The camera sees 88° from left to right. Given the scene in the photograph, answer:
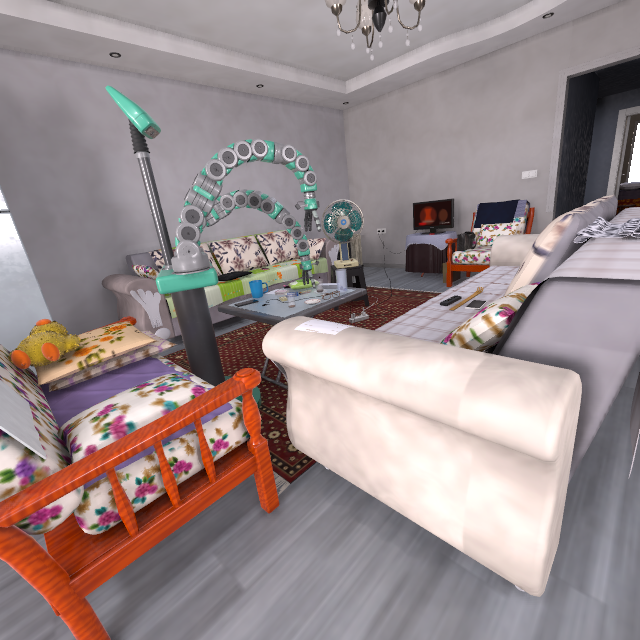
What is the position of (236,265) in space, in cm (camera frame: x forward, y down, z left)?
(383.0, -63.5, 97.3)

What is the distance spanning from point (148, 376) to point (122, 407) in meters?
0.524

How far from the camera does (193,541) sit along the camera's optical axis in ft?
3.828

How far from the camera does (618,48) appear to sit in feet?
10.281

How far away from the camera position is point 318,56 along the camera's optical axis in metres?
3.748

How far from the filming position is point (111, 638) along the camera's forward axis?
0.914 m

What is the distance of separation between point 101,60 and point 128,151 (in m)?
0.737

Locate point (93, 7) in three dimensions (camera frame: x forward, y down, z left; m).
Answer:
(2.514, -2.390, 1.732)

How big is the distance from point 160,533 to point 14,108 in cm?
361.5

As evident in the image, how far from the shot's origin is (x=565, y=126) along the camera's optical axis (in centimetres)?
369.8

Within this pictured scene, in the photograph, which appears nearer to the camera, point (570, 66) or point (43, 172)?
point (43, 172)

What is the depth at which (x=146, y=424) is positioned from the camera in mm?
976

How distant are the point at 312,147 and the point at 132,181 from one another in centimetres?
273.1

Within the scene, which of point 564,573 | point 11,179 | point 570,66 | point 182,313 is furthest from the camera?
point 570,66

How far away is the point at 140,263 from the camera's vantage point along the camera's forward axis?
3332 millimetres

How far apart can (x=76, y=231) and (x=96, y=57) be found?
60.76 inches

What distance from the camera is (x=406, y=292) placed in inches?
156.98

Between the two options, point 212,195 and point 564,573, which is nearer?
point 564,573

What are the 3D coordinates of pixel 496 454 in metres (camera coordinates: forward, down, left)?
(0.738, 0.302, -0.396)

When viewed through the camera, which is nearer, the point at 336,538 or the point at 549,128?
the point at 336,538

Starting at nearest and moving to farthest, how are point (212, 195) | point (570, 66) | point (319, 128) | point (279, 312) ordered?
point (212, 195) < point (279, 312) < point (570, 66) < point (319, 128)

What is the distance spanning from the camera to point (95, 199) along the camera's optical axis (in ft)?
10.507

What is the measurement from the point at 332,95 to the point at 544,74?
254.4cm
